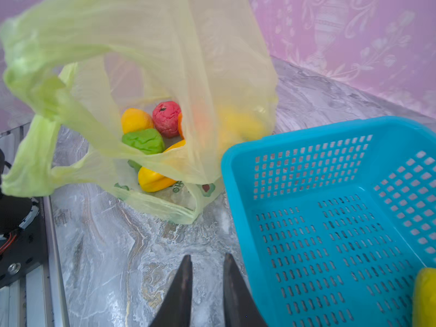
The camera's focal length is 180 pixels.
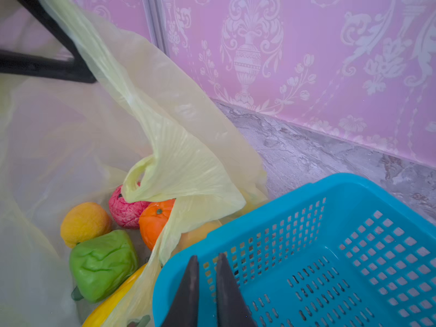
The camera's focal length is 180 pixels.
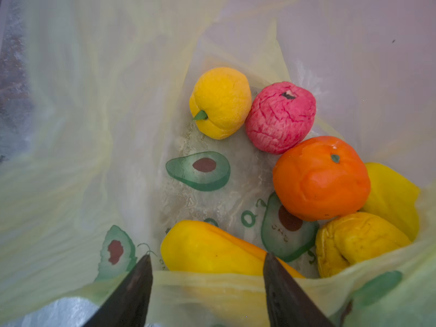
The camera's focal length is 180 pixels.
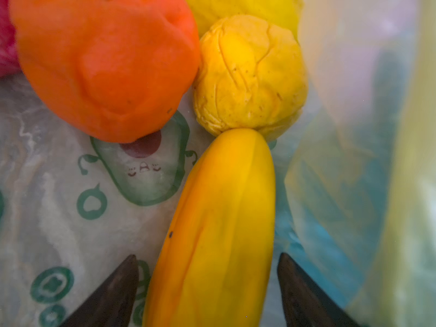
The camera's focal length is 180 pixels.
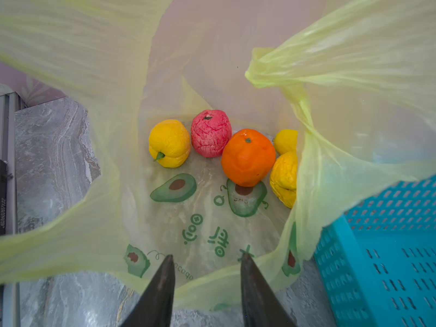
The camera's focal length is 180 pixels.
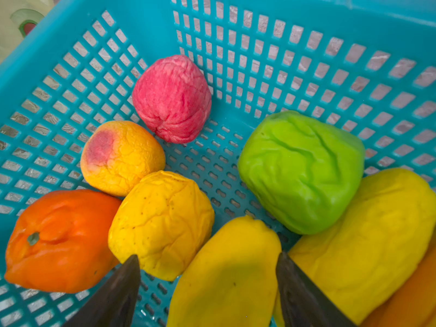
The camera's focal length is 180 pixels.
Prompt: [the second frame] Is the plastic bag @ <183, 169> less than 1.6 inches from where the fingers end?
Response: no

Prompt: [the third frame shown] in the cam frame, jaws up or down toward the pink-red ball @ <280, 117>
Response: That's a move up.

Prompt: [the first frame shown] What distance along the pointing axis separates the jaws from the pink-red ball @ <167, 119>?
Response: 12.2 inches forward.

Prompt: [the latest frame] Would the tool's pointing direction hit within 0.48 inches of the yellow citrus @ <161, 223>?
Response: no

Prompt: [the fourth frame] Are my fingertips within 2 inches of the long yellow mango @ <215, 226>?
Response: yes

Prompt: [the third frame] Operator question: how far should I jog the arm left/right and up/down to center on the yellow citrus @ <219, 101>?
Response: Move 0.6 inches to the right and 2.2 inches up to align with the yellow citrus @ <219, 101>.

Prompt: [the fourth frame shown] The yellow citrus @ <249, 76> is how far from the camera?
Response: It's roughly 3.5 inches from the lens.

